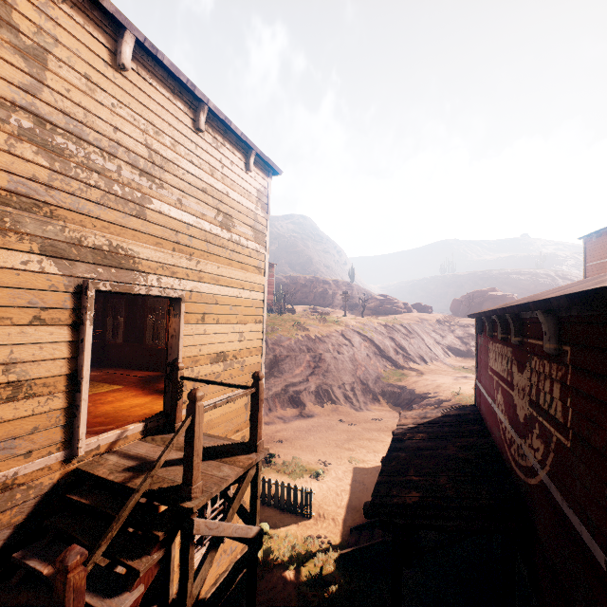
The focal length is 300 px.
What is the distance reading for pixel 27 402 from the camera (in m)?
3.59

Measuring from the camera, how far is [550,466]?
3.55 m

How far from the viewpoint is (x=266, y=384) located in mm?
22750

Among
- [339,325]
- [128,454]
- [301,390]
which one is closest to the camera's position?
[128,454]

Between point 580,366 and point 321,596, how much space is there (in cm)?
829

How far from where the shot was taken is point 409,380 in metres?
26.1

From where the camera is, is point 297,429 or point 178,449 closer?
point 178,449

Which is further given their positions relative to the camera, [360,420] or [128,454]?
[360,420]

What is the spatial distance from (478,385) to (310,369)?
16658mm

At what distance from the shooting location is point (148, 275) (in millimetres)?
5074

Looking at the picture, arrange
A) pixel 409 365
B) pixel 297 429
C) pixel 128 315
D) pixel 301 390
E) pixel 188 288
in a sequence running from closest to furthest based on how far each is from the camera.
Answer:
1. pixel 188 288
2. pixel 128 315
3. pixel 297 429
4. pixel 301 390
5. pixel 409 365

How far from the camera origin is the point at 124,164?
15.3 ft

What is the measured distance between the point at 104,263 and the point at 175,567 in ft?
18.7

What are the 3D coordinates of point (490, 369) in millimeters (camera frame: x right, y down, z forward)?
(4564, 1606, 7395)

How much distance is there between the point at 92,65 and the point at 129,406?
576 cm

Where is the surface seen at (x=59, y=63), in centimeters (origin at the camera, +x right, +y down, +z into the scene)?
(-309, -305, 385)

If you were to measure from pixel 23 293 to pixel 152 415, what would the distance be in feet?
10.1

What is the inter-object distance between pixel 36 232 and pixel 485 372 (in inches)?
382

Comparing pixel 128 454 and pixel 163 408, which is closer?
pixel 128 454

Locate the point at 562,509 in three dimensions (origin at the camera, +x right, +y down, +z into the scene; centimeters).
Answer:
(273, 217, 320)

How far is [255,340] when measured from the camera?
26.7ft

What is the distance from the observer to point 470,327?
42.9m

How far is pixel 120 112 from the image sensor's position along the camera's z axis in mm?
4590
